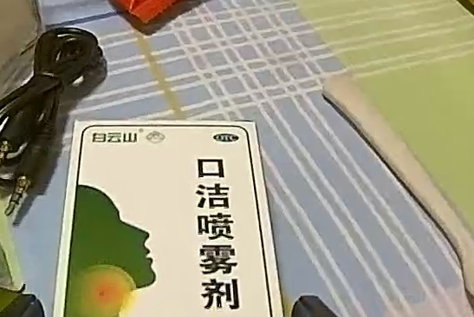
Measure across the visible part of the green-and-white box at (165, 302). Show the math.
Real size ≈ 5.1 cm
Edge pixels: (56, 298), (281, 307)
Size in pixels = √((281 - 56)² + (307 - 298)²) = 225 px
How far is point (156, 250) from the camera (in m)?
0.151
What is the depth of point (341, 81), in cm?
24.8
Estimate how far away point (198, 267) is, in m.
0.148
